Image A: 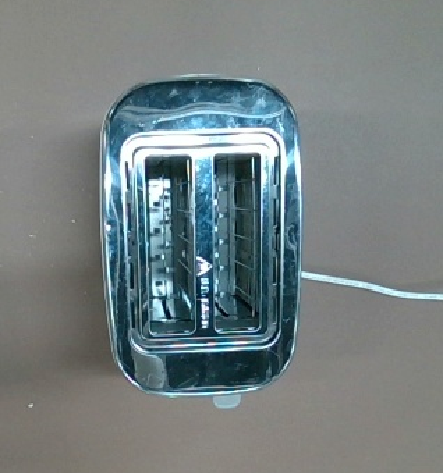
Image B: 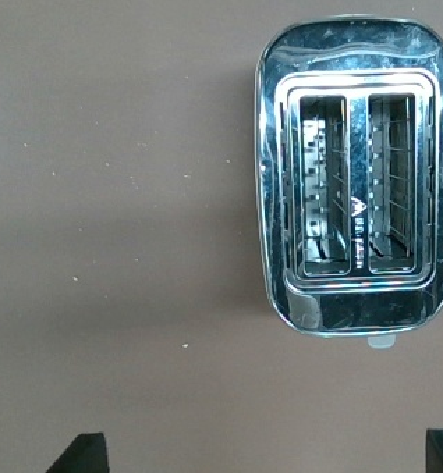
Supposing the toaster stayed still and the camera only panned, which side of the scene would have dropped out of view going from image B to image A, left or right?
Left
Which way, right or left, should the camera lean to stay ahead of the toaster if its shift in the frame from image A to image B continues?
Right
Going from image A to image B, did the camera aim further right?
No
